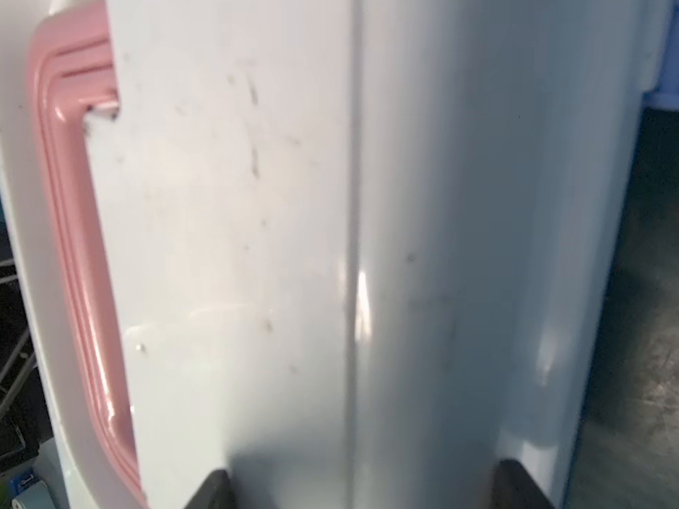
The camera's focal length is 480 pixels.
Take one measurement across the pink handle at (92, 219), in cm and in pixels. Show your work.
Real size ≈ 11.7 cm
Edge pixels: (62, 12), (132, 490)
Size in pixels = √((132 − 62)² + (490 − 12)²) = 483 px
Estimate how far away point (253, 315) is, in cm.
7.6
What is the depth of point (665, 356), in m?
0.154
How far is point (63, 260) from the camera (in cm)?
12.6
